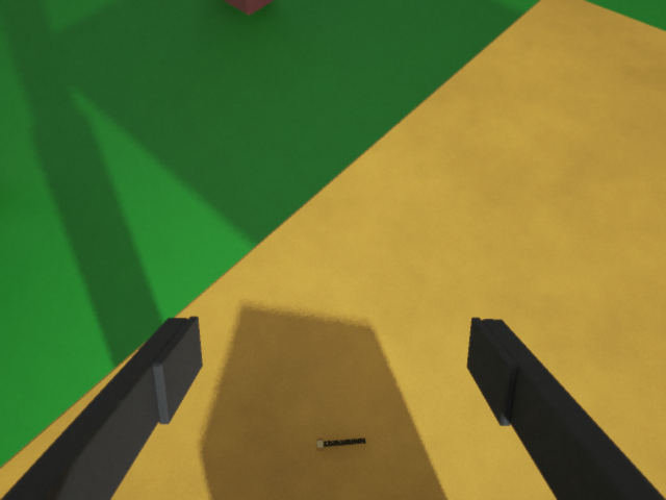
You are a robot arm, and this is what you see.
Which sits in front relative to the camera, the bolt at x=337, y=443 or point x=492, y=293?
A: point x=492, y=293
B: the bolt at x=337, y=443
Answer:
B
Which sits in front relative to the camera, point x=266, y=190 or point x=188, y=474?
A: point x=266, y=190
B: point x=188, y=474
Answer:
B
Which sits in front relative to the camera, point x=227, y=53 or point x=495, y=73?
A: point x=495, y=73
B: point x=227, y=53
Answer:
A
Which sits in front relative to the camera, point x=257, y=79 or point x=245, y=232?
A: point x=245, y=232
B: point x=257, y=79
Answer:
A
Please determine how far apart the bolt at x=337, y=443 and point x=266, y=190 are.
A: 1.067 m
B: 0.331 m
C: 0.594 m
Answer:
A
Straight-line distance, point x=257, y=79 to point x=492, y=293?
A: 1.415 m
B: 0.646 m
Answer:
A
